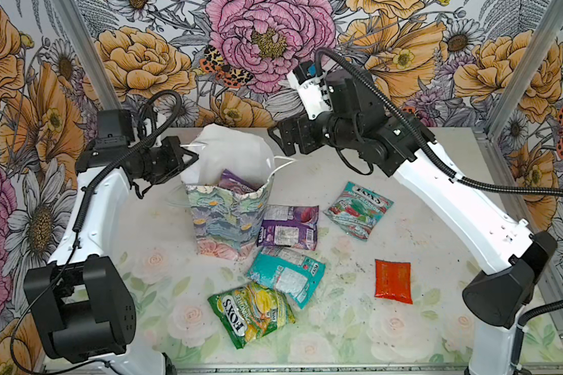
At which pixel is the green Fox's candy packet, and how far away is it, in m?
(254, 307), 0.845 m
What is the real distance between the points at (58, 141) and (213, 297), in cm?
52.7
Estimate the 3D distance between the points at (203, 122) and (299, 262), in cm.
59.4
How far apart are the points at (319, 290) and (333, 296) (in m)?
0.035
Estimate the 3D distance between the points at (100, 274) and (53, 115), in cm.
63.1
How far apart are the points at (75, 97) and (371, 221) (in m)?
0.834
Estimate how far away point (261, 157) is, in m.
0.919
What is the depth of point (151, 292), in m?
0.905
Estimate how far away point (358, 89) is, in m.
0.539
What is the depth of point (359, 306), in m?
0.886
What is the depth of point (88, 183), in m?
0.547
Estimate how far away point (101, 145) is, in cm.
66.3
